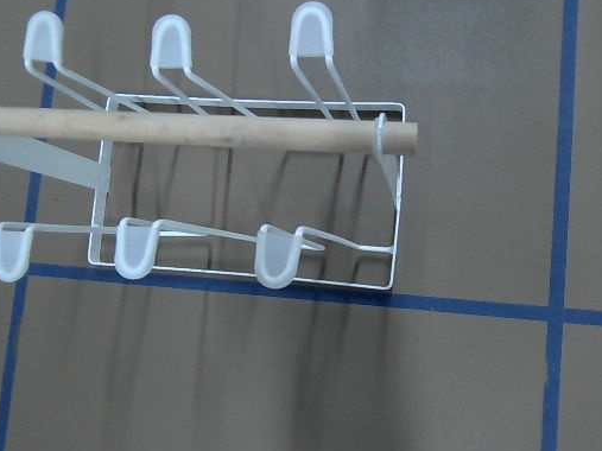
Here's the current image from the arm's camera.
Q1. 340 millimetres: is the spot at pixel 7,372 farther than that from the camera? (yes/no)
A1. Yes.

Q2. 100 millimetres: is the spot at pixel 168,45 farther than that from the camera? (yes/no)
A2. Yes.

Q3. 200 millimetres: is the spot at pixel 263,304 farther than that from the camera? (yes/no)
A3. Yes.

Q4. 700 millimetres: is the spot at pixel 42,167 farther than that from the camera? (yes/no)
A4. No.

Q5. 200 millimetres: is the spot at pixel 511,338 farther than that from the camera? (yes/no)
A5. Yes.

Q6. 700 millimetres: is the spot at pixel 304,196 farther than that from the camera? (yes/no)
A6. No.

